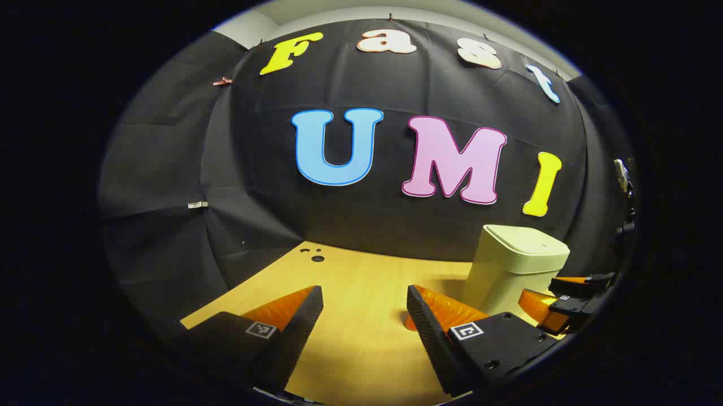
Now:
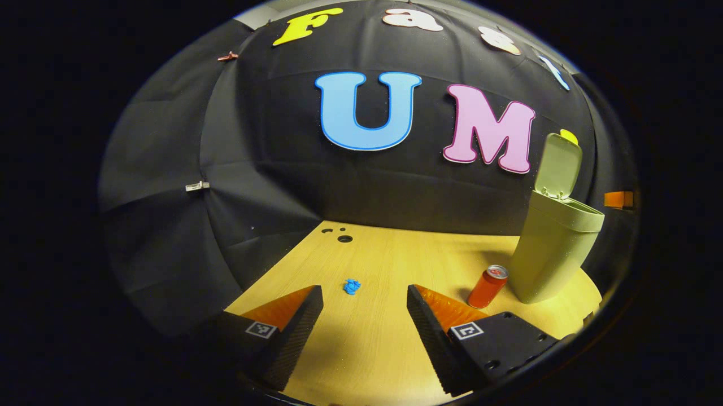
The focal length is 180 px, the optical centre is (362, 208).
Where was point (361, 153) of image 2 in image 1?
[329, 187]
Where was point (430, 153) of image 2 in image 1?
[392, 186]
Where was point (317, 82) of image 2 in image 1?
[293, 120]
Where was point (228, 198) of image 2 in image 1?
[223, 216]
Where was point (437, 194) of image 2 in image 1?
[398, 223]
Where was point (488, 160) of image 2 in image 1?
[448, 193]
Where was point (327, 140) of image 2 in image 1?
[301, 175]
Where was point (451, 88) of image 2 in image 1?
[411, 121]
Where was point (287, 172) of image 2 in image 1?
[272, 198]
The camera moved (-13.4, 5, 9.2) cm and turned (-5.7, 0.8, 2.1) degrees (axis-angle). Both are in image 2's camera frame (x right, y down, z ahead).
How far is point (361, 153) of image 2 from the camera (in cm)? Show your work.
Match in image 1: (329, 187)
Lens distortion: too large to triangulate
Depth by eye: about 58.3 cm
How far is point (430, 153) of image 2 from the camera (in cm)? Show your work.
Match in image 1: (392, 186)
Lens distortion: too large to triangulate
Depth by eye: about 53.8 cm
